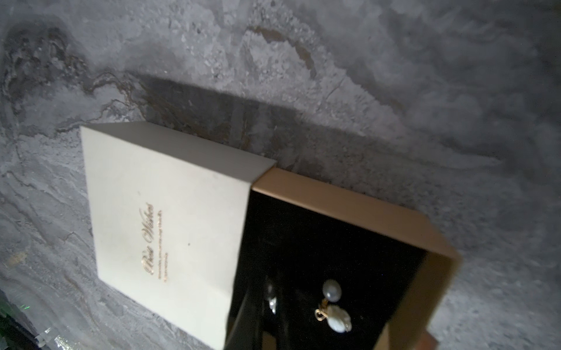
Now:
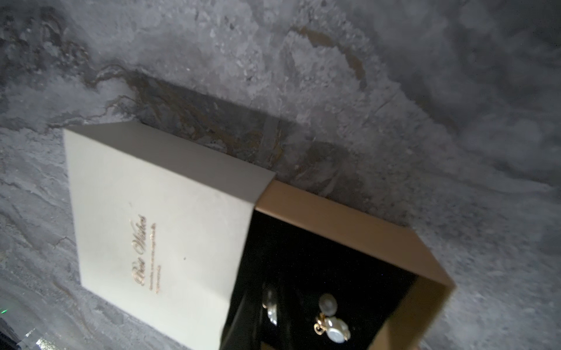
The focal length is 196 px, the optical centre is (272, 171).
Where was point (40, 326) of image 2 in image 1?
[54, 320]
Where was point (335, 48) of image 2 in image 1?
[286, 42]
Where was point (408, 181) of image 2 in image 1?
[363, 163]
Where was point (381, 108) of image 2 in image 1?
[331, 93]
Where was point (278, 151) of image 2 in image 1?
[245, 141]
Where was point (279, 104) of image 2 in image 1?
[243, 97]
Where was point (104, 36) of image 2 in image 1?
[97, 49]
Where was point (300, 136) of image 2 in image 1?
[263, 125]
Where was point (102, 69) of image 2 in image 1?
[97, 77]
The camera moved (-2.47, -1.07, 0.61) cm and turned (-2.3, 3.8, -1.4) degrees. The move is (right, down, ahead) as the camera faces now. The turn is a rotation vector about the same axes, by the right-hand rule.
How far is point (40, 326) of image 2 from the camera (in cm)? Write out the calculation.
Match in image 1: (54, 320)
Lens distortion: small, but non-square pixels can throw off triangulation
Depth by eye: about 23.5 cm
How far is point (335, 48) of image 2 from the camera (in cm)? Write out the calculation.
Match in image 1: (286, 42)
Lens distortion: small, but non-square pixels can throw off triangulation
Depth by eye: about 8.2 cm
